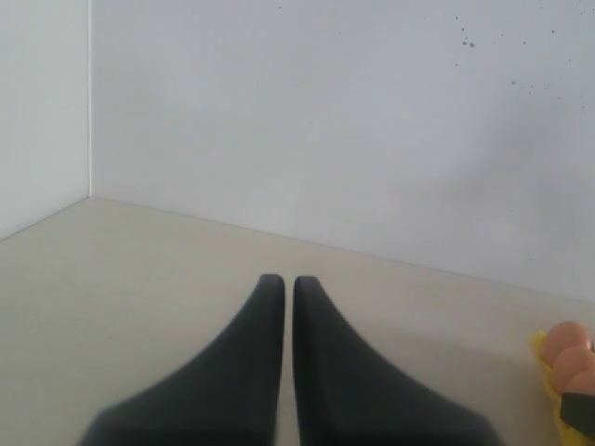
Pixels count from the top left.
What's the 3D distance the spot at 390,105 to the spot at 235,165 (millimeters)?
247
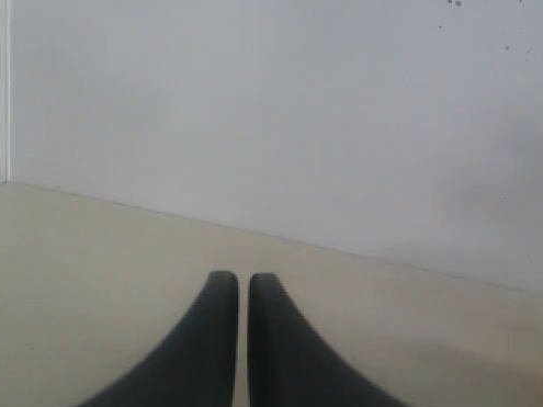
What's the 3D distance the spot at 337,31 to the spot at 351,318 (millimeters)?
256
